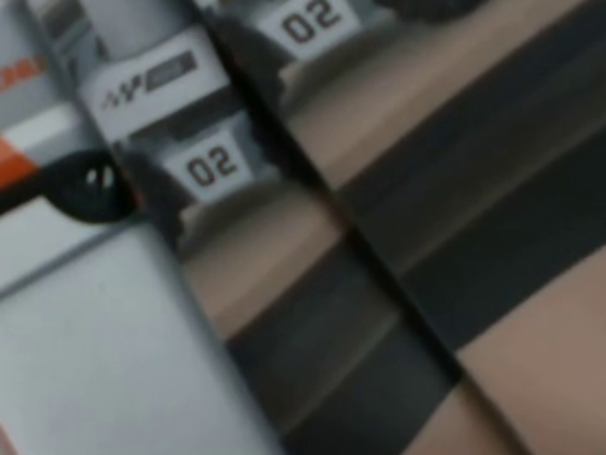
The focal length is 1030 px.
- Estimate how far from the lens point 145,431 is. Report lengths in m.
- 0.099 metres or so.
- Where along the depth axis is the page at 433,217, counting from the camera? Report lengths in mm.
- 116 millimetres from the camera.
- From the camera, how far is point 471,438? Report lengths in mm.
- I'd say 119 millimetres.
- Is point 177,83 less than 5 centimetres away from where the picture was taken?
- No.
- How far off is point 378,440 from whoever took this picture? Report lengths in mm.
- It's about 112 millimetres away.
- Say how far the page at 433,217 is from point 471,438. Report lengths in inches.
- Around 1.0 inches, point to point.
